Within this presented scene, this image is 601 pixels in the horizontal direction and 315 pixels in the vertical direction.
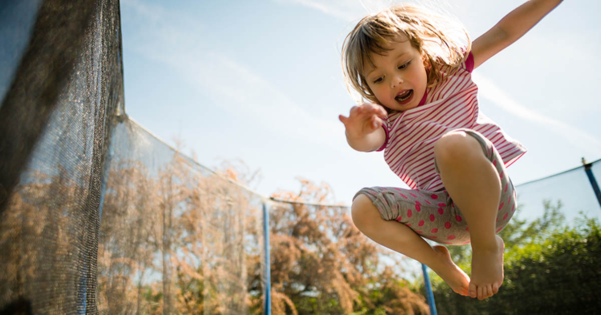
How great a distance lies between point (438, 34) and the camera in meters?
1.33

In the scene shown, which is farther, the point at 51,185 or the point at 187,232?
the point at 187,232

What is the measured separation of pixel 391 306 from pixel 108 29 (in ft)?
13.8

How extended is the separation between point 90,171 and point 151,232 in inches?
42.6

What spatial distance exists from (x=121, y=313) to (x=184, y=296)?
90 cm

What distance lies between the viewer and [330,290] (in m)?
4.27

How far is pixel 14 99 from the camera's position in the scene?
57 centimetres

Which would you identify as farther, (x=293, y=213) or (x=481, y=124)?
(x=293, y=213)

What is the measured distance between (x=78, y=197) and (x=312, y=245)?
3.77 metres

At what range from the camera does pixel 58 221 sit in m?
0.71

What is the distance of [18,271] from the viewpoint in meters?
0.55

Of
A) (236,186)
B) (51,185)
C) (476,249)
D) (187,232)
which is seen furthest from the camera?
(236,186)

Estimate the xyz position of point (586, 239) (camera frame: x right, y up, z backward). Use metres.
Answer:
(2.26, -0.65, -2.92)

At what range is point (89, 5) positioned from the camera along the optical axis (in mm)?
901

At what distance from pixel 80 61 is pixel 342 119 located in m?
0.65

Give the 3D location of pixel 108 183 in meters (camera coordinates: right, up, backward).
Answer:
(-0.75, -0.10, -1.45)

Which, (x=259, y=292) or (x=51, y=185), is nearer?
(x=51, y=185)

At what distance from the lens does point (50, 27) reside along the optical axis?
0.70 metres

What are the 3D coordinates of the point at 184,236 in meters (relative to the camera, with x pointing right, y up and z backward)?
(-0.76, -0.51, -2.40)

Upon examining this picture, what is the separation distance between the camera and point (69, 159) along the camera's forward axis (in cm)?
76

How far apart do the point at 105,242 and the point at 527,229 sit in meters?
3.52

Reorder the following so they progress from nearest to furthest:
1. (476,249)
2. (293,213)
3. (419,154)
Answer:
(476,249), (419,154), (293,213)

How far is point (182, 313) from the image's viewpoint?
7.19ft
